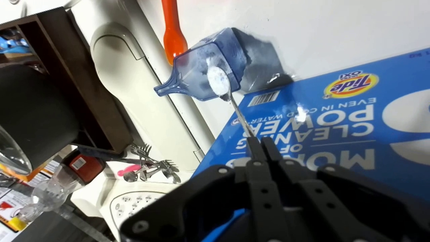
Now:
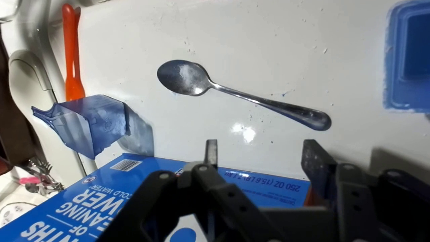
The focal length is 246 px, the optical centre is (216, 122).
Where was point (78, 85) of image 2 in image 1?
[178, 35]
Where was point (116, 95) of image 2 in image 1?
[231, 27]
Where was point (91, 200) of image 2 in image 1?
[268, 128]
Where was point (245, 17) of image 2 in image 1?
out of view
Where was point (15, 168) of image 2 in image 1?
[108, 164]
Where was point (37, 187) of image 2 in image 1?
[136, 175]
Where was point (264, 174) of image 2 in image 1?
out of view
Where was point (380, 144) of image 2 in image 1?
out of view
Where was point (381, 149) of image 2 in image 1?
out of view
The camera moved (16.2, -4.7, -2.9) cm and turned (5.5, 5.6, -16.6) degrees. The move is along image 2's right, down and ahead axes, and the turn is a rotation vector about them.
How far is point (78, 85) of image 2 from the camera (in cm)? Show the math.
Match in image 1: (178, 35)
Lens distortion: small
Without the rotation = (178, 35) rotated by (-5.5, -5.6, 16.6) degrees = (178, 49)
Parallax in x = 178 − 78 = 100 px
Pixels from centre = 178 − 216 = -38 px
Depth = (focal length × move right − pixels from centre × move ahead) / parallax = (246 × 16.2 − (-38) × (-2.9)) / 100 = (3985.2 − 110.2) / 100 = 3875 / 100 = 38.8 cm
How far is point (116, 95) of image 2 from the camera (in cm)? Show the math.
Match in image 1: (231, 27)
Lens distortion: small
Without the rotation = (231, 27) rotated by (-5.5, -5.6, 16.6) degrees = (229, 58)
Parallax in x = 229 − 116 = 113 px
Pixels from centre = 229 − 216 = 13 px
Depth = (focal length × move right − pixels from centre × move ahead) / parallax = (246 × 16.2 − 13 × (-2.9)) / 113 = (3985.2 − (-37.7)) / 113 = 4022.9 / 113 = 35.6 cm
